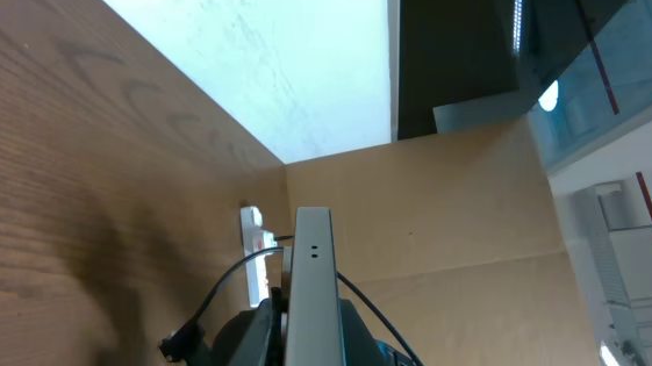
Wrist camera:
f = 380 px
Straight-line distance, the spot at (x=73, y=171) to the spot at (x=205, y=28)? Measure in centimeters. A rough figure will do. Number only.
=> 29
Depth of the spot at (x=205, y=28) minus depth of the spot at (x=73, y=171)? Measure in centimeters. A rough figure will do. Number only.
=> 18
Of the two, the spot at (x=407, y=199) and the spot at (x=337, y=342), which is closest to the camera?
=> spot at (x=337, y=342)
